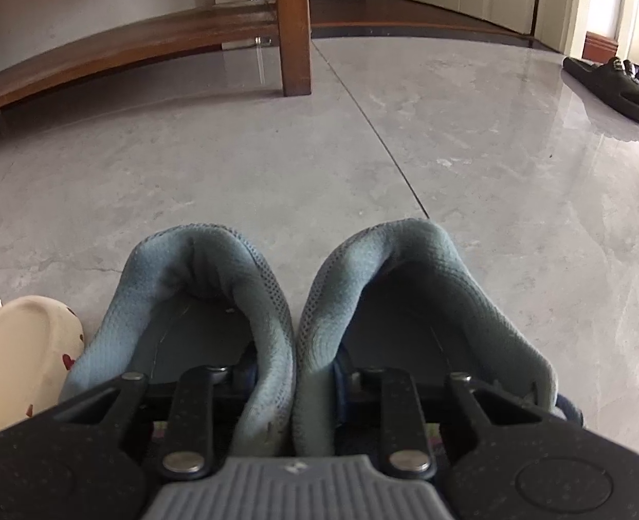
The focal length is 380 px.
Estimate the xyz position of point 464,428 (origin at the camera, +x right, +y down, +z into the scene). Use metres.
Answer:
(0.030, 0.034, 0.071)

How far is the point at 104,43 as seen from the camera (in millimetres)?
433

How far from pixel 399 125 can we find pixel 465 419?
0.372 metres

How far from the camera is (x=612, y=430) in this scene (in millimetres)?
164

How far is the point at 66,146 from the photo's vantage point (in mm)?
407

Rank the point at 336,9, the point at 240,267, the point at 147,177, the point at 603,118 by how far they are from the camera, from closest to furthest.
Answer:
the point at 240,267 < the point at 147,177 < the point at 603,118 < the point at 336,9

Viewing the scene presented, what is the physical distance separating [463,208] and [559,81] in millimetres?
506

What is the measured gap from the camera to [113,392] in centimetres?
7.7

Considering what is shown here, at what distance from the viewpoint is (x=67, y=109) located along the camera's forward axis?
502 mm

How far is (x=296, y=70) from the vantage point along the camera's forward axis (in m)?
0.430

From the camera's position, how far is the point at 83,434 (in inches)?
2.28

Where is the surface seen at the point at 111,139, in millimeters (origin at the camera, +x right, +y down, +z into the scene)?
(-249, -146, 406)

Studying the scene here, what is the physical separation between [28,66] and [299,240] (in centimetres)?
59.3

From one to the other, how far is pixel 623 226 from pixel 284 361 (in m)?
0.353

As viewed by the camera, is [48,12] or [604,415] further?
[48,12]

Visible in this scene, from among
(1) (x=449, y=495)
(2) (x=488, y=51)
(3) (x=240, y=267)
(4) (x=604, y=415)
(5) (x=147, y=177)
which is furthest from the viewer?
(2) (x=488, y=51)

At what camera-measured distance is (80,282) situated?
250mm

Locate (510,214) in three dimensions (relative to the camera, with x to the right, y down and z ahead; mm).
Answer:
(157, -37, 293)

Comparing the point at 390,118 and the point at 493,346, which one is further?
the point at 390,118

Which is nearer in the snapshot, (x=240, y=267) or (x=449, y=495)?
(x=449, y=495)

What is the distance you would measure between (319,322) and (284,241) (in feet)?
0.561

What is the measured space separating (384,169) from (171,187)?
7.49 inches

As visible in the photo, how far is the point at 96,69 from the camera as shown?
373 mm
